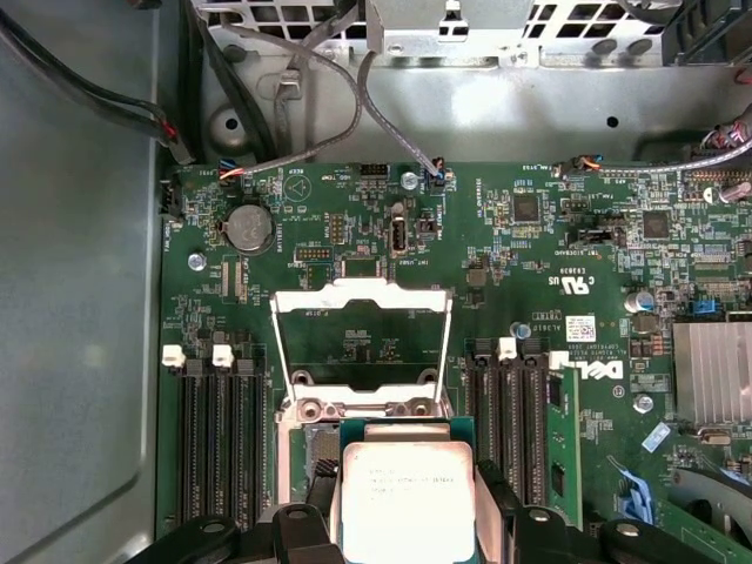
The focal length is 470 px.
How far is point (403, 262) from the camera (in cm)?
20.6
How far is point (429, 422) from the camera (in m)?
0.15
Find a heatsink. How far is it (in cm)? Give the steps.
Pixel: (711, 370)
Edges: (711, 323), (714, 422)
Size in pixels = √((714 − 711)² + (422 − 323)²) = 99 px
Physical size ≈ 4.1 cm
Distance from the camera = focal length × physical size / size in pixels = 470 × 4.1 / 99 = 19.5 cm
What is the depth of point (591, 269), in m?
0.21
